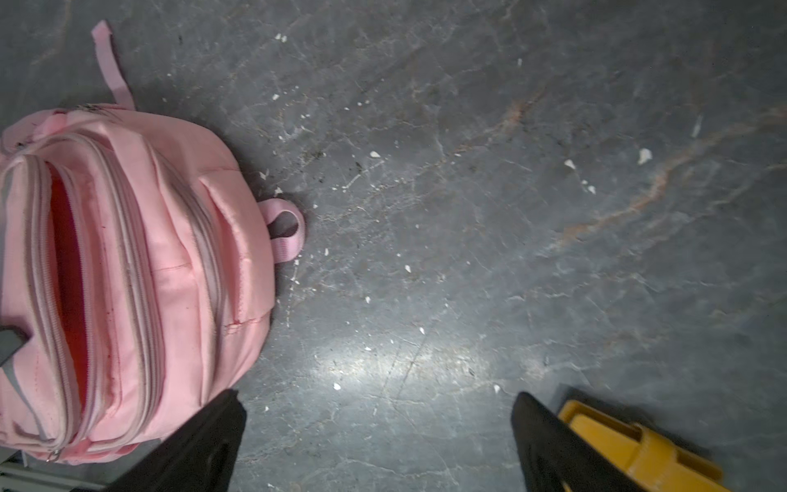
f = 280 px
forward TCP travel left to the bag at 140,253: 5.3 inches
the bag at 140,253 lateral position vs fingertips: 7.4 inches left
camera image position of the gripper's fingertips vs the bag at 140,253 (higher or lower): lower
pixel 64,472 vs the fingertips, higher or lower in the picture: lower
